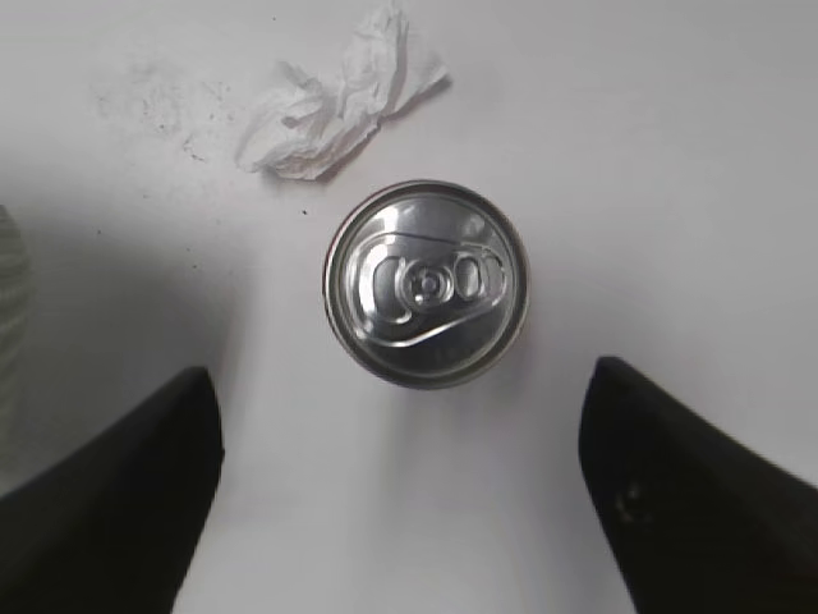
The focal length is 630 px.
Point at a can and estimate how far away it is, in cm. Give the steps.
Pixel: (427, 265)
Endpoints: (426, 181), (426, 388)
Size in pixels = 388 - 181 = 207 px
Actual size ≈ 5.4 cm
Depth = focal length × actual size / size in pixels = 630 × 5.4 / 207 = 16.4 cm
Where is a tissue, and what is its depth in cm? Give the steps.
Pixel: (308, 124)
Endpoints: (241, 167), (414, 29)
Size in pixels = √((414 - 241)² + (167 - 29)²) = 221 px
Actual size ≈ 9.8 cm
Depth = focal length × actual size / size in pixels = 630 × 9.8 / 221 = 27.9 cm
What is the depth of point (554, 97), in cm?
30.7
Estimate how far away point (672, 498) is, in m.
0.088
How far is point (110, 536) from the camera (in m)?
0.078
